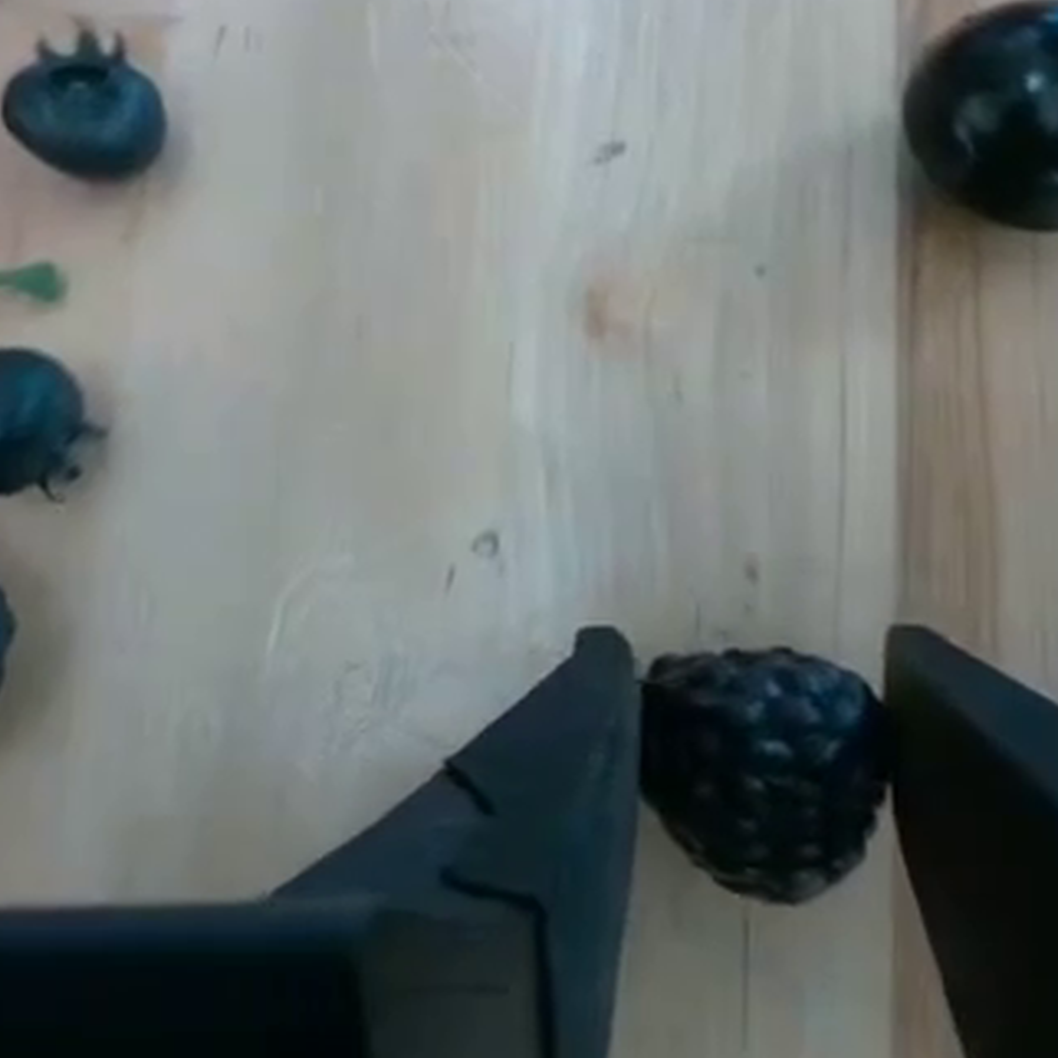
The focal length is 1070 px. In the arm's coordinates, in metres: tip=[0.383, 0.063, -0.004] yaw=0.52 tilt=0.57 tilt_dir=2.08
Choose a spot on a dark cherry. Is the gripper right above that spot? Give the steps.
Dark cherry: pixel (1023, 113)
Where the gripper would land: (784, 690)
Error right in the image ~ 0.024 m
Error up in the image ~ 0.059 m
Image right, in the arm's axes = (cos(yaw), sin(yaw)) = (cos(0.52), sin(0.52)) = (0.868, 0.497)
Image up, in the arm's axes = (-sin(yaw), cos(yaw)) = (-0.497, 0.868)
Move = error right * image right + error up * image up = 0.024 * (0.868, 0.497) + 0.059 * (-0.497, 0.868) = (-0.008, 0.063) m
New position = tip + move = (0.383, 0.063) + (-0.008, 0.063) = (0.375, 0.126) m
Distance to move = sqrt((-0.008)**2 + 0.063**2) = 0.064 m
Lined up (within 0.02 m)? 0.064 >= 0.02, so no
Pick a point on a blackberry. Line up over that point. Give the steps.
Blackberry: pixel (763, 767)
Where the gripper would land: (784, 690)
Error right in the image ~ -0.003 m
Error up in the image ~ -0.007 m
Image right, in the arm's axes = (cos(yaw), sin(yaw)) = (cos(0.52), sin(0.52)) = (0.868, 0.497)
Image up, in the arm's axes = (-sin(yaw), cos(yaw)) = (-0.497, 0.868)
Move = error right * image right + error up * image up = -0.003 * (0.868, 0.497) + (-0.007) * (-0.497, 0.868) = (0.001, -0.008) m
New position = tip + move = (0.383, 0.063) + (0.001, -0.008) = (0.384, 0.055) m
Distance to move = sqrt(0.001**2 + (-0.008)**2) = 0.008 m
Lined up already (within 0.02 m)? 0.008 < 0.02, so yes
